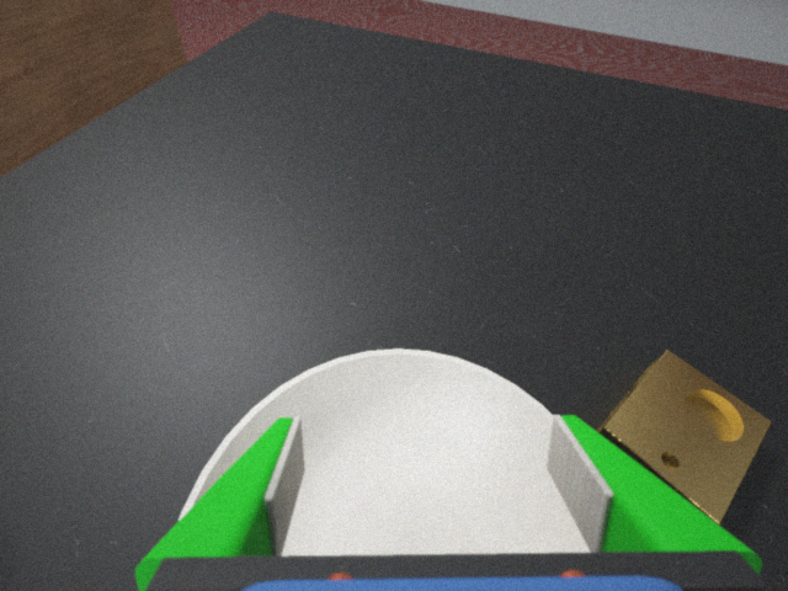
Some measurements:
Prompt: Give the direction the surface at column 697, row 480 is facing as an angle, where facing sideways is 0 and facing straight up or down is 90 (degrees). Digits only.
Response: 90

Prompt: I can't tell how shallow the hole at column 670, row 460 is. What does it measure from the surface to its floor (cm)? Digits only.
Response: 0.7

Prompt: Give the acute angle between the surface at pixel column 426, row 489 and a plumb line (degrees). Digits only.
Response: 90

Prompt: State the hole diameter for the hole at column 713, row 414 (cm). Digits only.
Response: 3.0

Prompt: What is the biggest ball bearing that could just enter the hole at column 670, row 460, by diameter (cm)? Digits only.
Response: 0.9

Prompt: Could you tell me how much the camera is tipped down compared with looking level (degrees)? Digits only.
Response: 50

